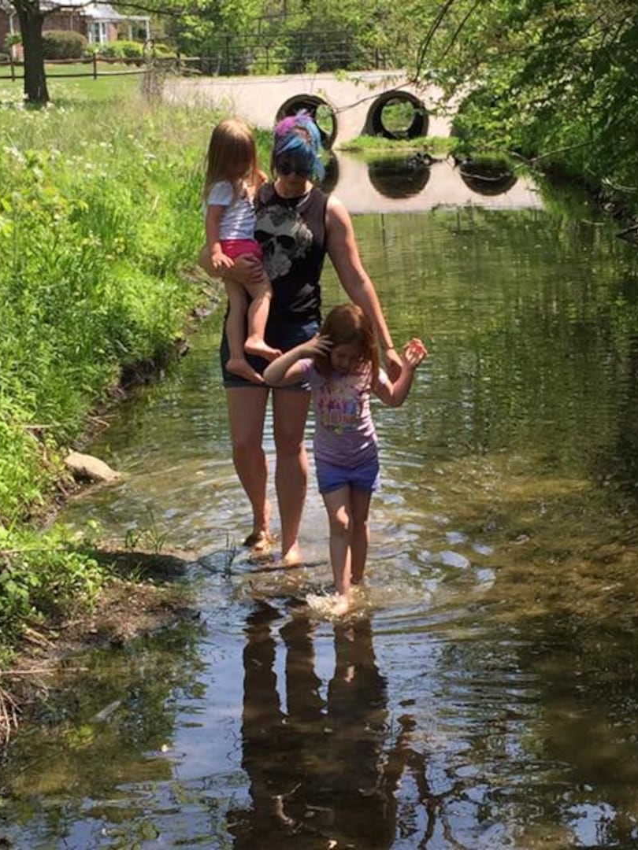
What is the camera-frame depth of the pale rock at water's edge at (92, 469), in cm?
752.7
